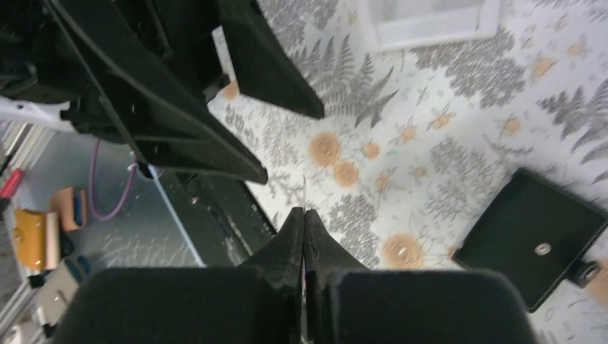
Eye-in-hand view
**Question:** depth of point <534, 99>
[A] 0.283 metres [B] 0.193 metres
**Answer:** [A]

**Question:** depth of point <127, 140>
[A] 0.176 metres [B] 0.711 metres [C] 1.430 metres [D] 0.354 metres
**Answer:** [A]

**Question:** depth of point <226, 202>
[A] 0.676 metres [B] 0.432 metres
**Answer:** [B]

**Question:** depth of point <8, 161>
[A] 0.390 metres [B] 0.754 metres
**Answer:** [B]

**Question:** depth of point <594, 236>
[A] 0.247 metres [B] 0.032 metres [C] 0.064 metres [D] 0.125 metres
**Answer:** [A]

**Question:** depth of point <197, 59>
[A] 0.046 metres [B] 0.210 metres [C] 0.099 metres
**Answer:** [B]

